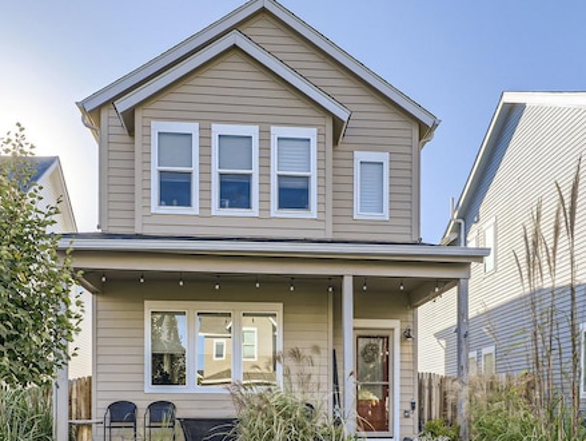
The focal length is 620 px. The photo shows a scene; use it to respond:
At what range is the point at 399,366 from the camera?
1121cm

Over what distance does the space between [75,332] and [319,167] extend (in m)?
5.67

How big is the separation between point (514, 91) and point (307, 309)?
873 cm

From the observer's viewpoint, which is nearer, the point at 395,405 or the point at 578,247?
the point at 395,405

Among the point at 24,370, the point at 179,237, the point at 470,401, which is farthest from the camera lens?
the point at 179,237

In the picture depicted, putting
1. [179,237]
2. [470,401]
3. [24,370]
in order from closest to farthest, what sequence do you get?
[24,370] < [470,401] < [179,237]

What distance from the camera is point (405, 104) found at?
11346 mm

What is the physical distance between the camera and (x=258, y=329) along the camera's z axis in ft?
34.9

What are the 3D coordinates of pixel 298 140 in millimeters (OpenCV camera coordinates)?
(92, -1363, 10706)

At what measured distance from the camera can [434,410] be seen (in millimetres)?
11918

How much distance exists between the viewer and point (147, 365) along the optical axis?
33.5 ft

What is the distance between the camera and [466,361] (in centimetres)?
870

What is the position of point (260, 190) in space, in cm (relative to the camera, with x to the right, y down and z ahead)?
(-54, -50, 1046)

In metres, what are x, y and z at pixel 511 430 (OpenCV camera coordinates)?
(2.07, 1.99, 5.74)

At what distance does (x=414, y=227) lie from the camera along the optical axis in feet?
36.1

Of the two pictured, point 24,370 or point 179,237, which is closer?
point 24,370

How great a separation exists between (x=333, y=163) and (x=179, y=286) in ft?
11.4

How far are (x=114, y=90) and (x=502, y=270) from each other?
11.1 m

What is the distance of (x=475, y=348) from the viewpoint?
705 inches

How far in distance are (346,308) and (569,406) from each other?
367cm

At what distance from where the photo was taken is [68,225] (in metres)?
20.4

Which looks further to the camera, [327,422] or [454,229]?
[454,229]

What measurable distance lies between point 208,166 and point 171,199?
84 centimetres
